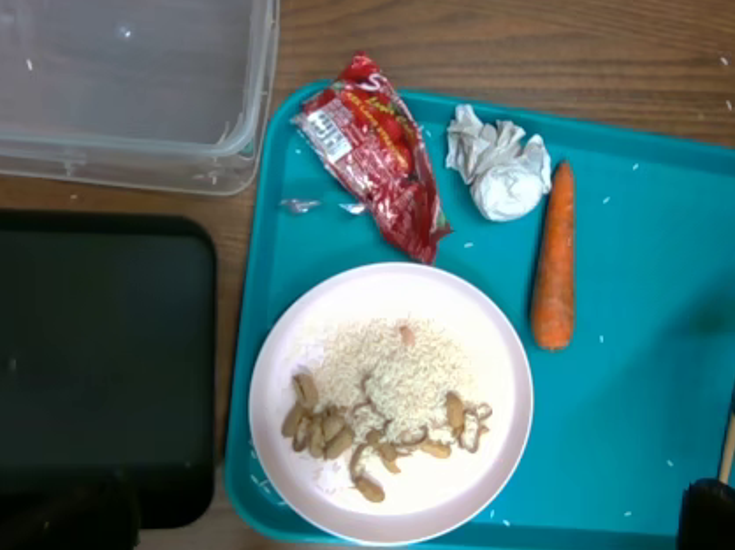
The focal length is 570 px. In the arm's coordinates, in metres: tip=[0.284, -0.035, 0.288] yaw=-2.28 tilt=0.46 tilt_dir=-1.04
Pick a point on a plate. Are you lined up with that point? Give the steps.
Plate: pixel (445, 489)
Where the gripper would land: (338, 340)
Error right in the picture ≈ 0.074 m
Error up in the picture ≈ -0.103 m
Picture right, in the arm's axes = (cos(yaw), sin(yaw)) = (cos(-2.28), sin(-2.28)) = (-0.651, -0.759)
Picture up, in the arm's axes = (-sin(yaw), cos(yaw)) = (0.759, -0.651)
Move = error right * picture right + error up * picture up = 0.074 * (-0.651, -0.759) + (-0.103) * (0.759, -0.651) = (-0.126, 0.011) m
Target = tip + move = (0.284, -0.035) + (-0.126, 0.011) = (0.158, -0.024) m
Length of the move = sqrt((-0.126)^2 + 0.011^2) = 0.126 m
Lined up (within 0.02 m)? 0.126 >= 0.02, so no
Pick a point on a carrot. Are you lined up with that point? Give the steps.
Carrot: pixel (554, 289)
Where the gripper would land: (338, 340)
Error right in the picture ≈ 0.142 m
Error up in the picture ≈ 0.035 m
Picture right, in the arm's axes = (cos(yaw), sin(yaw)) = (cos(-2.28), sin(-2.28)) = (-0.651, -0.759)
Picture up, in the arm's axes = (-sin(yaw), cos(yaw)) = (0.759, -0.651)
Move = error right * picture right + error up * picture up = 0.142 * (-0.651, -0.759) + 0.035 * (0.759, -0.651) = (-0.066, -0.131) m
Target = tip + move = (0.284, -0.035) + (-0.066, -0.131) = (0.218, -0.166) m
Length of the move = sqrt((-0.066)^2 + (-0.131)^2) = 0.147 m
Lined up (within 0.02 m)? 0.147 >= 0.02, so no
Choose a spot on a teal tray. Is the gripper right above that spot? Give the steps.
Teal tray: pixel (679, 197)
Where the gripper would land: (338, 340)
Error right in the picture ≈ 0.248 m
Error up in the picture ≈ 0.104 m
Picture right, in the arm's axes = (cos(yaw), sin(yaw)) = (cos(-2.28), sin(-2.28)) = (-0.651, -0.759)
Picture up, in the arm's axes = (-sin(yaw), cos(yaw)) = (0.759, -0.651)
Move = error right * picture right + error up * picture up = 0.248 * (-0.651, -0.759) + 0.104 * (0.759, -0.651) = (-0.083, -0.256) m
Target = tip + move = (0.284, -0.035) + (-0.083, -0.256) = (0.201, -0.291) m
Length of the move = sqrt((-0.083)^2 + (-0.256)^2) = 0.269 m
Lined up (within 0.02 m)? 0.269 >= 0.02, so no
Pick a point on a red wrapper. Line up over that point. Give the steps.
Red wrapper: pixel (356, 120)
Where the gripper would land: (338, 340)
Error right in the picture ≈ 0.009 m
Error up in the picture ≈ 0.143 m
Picture right, in the arm's axes = (cos(yaw), sin(yaw)) = (cos(-2.28), sin(-2.28)) = (-0.651, -0.759)
Picture up, in the arm's axes = (-sin(yaw), cos(yaw)) = (0.759, -0.651)
Move = error right * picture right + error up * picture up = 0.009 * (-0.651, -0.759) + 0.143 * (0.759, -0.651) = (0.103, -0.100) m
Target = tip + move = (0.284, -0.035) + (0.103, -0.100) = (0.387, -0.135) m
Length of the move = sqrt(0.103^2 + (-0.100)^2) = 0.144 m
Lined up before moving (within 0.02 m)? 0.144 >= 0.02, so no
